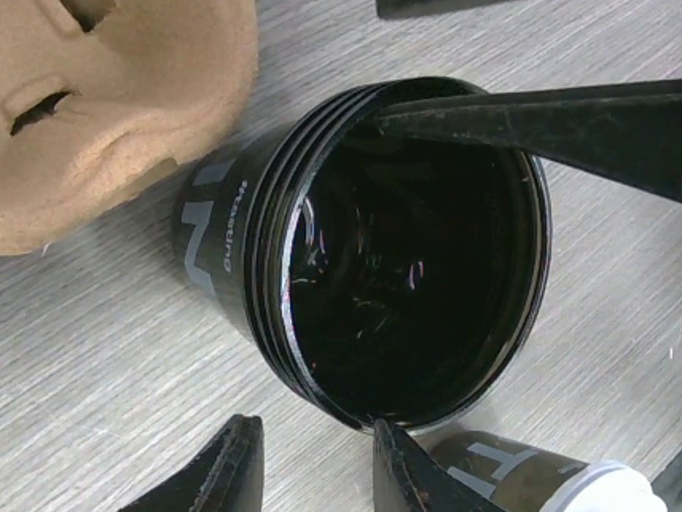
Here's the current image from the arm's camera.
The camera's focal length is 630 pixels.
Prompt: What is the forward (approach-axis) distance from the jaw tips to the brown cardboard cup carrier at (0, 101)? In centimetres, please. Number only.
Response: 7.5

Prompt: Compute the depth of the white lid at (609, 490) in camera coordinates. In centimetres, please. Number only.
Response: 25.9

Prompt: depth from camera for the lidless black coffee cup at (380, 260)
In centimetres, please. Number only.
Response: 21.0

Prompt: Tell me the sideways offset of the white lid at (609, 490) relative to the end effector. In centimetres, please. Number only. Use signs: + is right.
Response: +12.0

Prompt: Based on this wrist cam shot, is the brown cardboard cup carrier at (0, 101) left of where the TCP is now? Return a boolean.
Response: true

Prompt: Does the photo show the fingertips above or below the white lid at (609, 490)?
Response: above

